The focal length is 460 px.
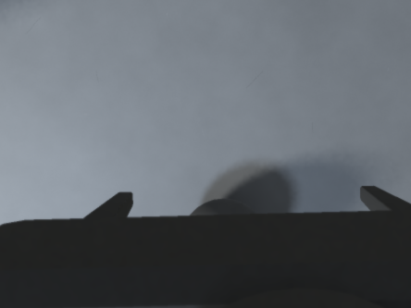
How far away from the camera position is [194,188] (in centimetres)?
36.7

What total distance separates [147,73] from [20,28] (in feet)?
0.325

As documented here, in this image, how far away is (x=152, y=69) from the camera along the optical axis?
0.344 metres

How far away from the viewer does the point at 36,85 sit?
0.351 meters

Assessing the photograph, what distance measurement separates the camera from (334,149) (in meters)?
0.353

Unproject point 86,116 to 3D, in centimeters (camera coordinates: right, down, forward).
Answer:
(-9.2, -3.0, 35.6)

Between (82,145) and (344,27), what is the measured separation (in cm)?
21.9

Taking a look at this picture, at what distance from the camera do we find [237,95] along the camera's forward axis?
1.134ft

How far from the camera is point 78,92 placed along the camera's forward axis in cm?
35.1

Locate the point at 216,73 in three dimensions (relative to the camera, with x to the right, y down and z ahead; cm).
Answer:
(0.8, -6.1, 34.2)

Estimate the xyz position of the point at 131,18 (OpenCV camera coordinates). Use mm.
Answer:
(-55, -100, 334)

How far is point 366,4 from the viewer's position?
1.061 feet

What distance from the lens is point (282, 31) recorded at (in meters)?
0.331

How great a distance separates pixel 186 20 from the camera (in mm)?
333
